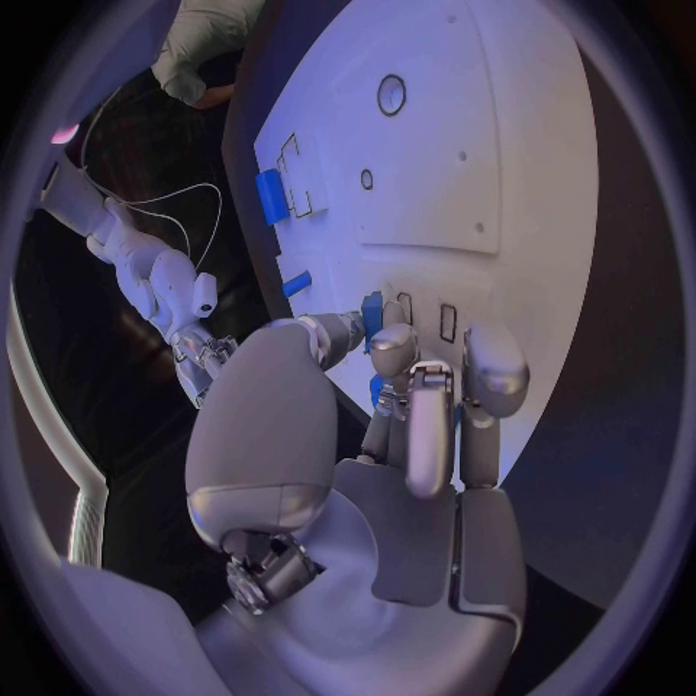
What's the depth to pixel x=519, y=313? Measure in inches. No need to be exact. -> 3 in
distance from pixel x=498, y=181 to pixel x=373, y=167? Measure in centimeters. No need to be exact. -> 8 cm
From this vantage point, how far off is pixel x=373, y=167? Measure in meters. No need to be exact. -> 0.11 m
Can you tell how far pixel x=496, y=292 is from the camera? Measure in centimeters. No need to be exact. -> 9 cm
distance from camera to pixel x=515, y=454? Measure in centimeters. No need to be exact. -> 13 cm
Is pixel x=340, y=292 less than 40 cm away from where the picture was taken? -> yep
